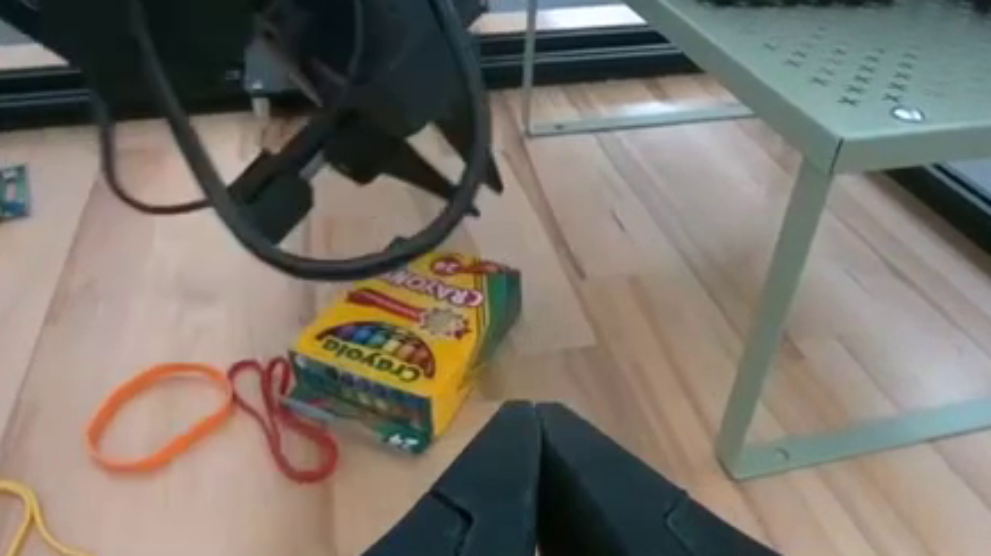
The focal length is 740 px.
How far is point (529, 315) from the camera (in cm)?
38.4
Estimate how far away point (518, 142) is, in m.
0.533
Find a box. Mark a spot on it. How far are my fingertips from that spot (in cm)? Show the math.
Where the fingertips would meet: pixel (545, 429), depth ≈ 10.9 cm
Box: pixel (392, 354), depth ≈ 30.8 cm
Forward = object depth - fingertip depth = 30.8 - 10.9 = 19.9 cm
Right of the fingertips ≈ -4.4 cm
Down from the fingertips ≈ 0.3 cm
Distance = √(forward² + right² + down²) = √(19.9² + (-4.4)² + 0.3²) = 20.4 cm
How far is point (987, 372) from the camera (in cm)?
35.4
